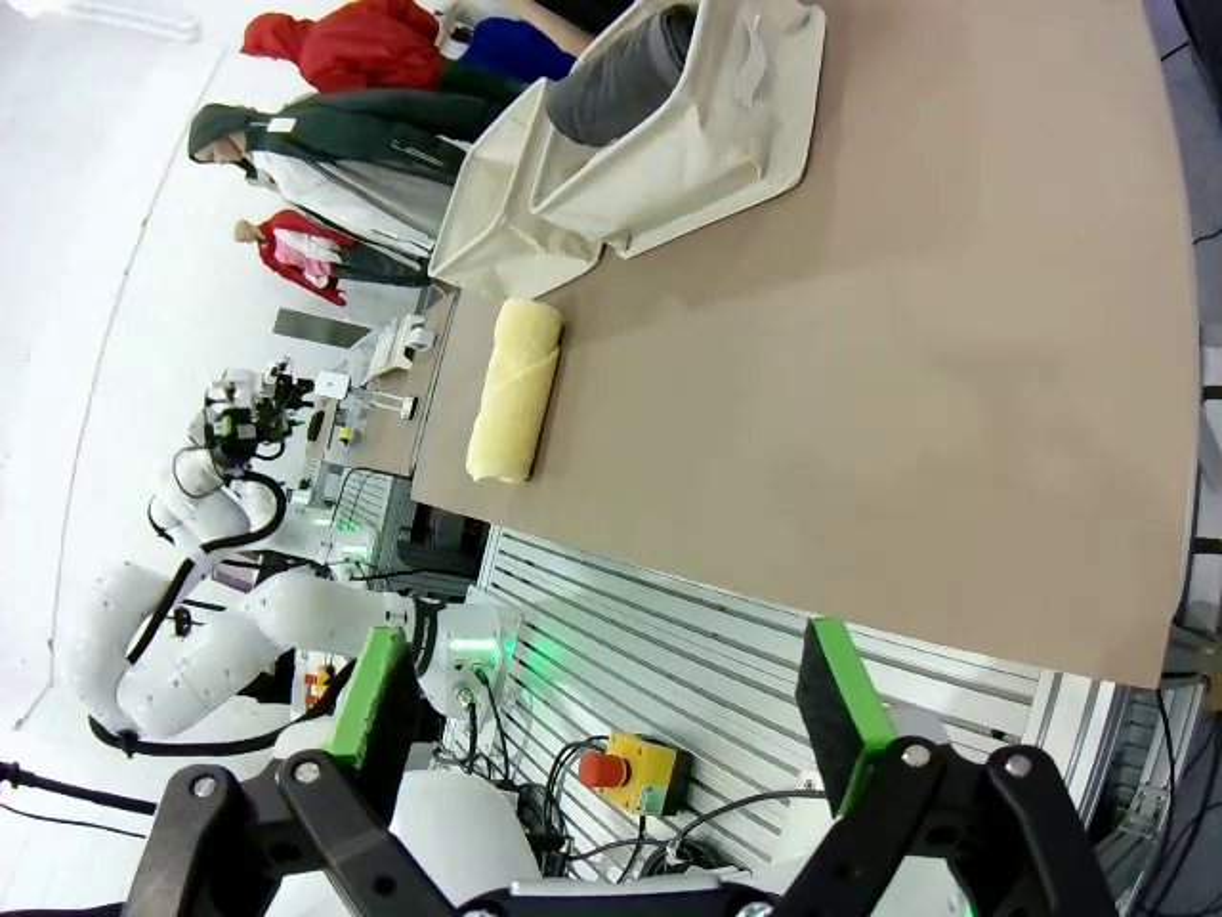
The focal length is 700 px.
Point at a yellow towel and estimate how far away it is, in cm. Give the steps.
Position in the image: (518, 388)
Edge pixels: (496, 479), (536, 302)
Apparent size = sqrt((536 - 496)^2 + (479 - 302)^2) = 181 px
Real size ≈ 21.2 cm
Depth = focal length * real size / apparent size = 700 * 21.2 / 181 = 82.0 cm
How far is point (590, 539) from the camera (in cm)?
66.2
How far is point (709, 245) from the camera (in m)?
0.605
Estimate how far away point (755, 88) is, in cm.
50.6
